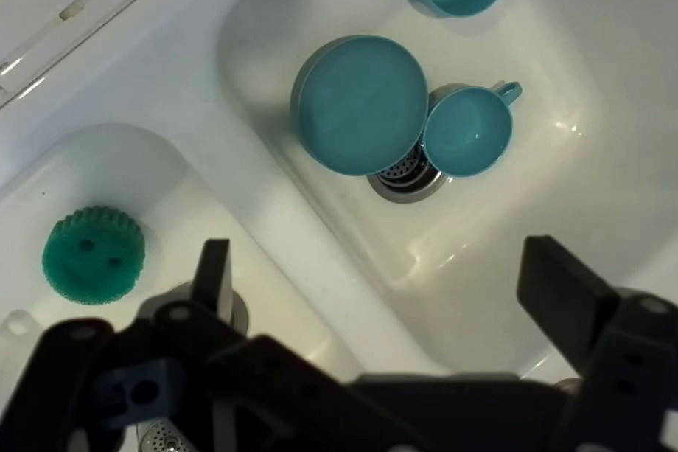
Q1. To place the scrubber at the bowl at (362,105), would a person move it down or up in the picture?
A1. up

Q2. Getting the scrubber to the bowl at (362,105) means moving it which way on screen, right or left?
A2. right

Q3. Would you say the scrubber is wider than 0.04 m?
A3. yes

